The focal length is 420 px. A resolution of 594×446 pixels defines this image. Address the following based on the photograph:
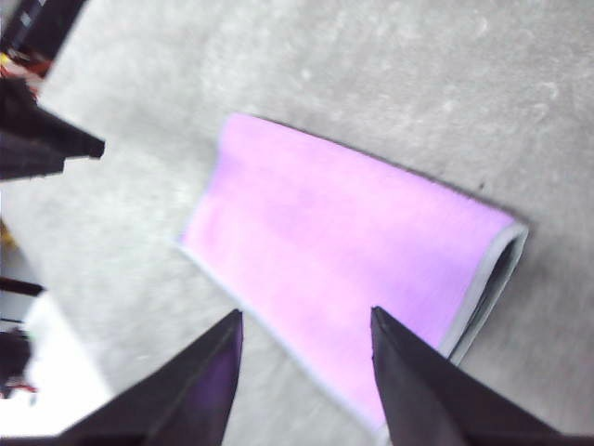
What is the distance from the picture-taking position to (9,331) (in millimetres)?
462

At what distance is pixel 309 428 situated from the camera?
0.765 ft

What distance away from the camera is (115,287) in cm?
39.2

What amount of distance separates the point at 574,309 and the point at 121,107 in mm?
507

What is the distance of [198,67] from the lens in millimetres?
436

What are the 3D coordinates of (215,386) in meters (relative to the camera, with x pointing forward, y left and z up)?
(0.095, 0.020, -0.037)

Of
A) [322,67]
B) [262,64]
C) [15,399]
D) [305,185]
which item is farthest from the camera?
[15,399]

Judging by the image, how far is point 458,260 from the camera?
7.86 inches

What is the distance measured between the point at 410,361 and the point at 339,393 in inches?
5.94

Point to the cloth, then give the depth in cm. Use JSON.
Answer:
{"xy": [343, 247], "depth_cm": 25.3}

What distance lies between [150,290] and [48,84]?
0.56 metres

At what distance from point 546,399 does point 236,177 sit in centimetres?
23.7

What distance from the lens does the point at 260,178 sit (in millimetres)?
302

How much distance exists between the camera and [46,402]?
401 mm

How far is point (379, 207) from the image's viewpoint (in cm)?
24.3

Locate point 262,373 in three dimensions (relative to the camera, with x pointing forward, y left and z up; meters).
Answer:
(0.264, 0.027, -0.095)

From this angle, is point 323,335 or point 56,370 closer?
point 323,335

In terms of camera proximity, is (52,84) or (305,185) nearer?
(305,185)
